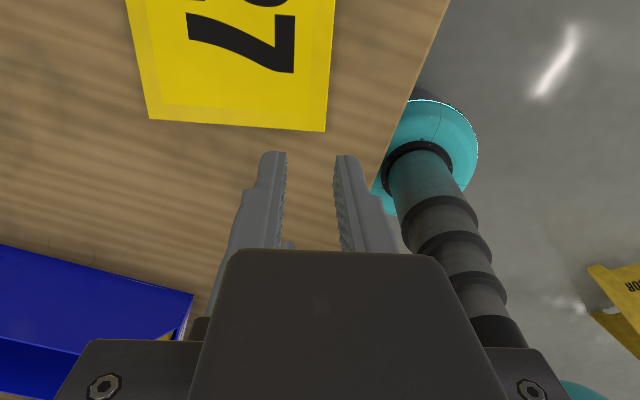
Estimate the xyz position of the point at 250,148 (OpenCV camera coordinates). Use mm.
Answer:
(-83, -61, 422)

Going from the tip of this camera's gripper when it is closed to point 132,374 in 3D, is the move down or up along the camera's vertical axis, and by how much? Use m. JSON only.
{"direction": "down", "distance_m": 0.042}

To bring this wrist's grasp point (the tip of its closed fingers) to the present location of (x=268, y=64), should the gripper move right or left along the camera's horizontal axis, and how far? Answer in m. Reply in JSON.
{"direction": "left", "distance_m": 0.048}

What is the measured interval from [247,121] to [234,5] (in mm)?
115

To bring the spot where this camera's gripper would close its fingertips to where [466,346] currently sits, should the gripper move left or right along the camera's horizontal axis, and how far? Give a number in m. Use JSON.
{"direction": "right", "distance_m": 0.021}

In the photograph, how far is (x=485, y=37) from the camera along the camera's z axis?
3.763 feet

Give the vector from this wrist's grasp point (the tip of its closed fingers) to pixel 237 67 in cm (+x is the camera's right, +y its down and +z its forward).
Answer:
(-8.1, -12.2, 19.8)

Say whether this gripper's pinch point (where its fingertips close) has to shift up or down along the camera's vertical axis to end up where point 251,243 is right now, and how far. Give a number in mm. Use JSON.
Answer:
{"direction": "down", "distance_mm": 27}

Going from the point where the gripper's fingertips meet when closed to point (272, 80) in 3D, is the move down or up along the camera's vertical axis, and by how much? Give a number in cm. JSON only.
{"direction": "up", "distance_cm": 11.1}

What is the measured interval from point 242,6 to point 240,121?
11.5 cm

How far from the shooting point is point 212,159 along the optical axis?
432mm

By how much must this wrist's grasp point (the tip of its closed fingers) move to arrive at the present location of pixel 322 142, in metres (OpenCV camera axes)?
(0.008, -0.053, 0.247)

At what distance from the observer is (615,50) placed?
1.156m

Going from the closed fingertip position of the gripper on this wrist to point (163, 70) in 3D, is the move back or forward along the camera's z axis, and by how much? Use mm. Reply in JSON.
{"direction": "forward", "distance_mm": 202}

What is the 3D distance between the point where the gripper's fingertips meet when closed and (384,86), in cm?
24.7

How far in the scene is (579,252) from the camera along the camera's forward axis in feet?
5.297

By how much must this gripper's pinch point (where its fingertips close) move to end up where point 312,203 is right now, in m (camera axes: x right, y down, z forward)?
(-0.005, 0.019, 0.294)

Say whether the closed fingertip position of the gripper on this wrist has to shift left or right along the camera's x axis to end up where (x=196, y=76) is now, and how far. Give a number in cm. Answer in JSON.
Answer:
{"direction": "left", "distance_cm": 12.5}

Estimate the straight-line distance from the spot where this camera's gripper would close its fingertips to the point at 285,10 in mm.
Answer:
238

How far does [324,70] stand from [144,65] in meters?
0.187
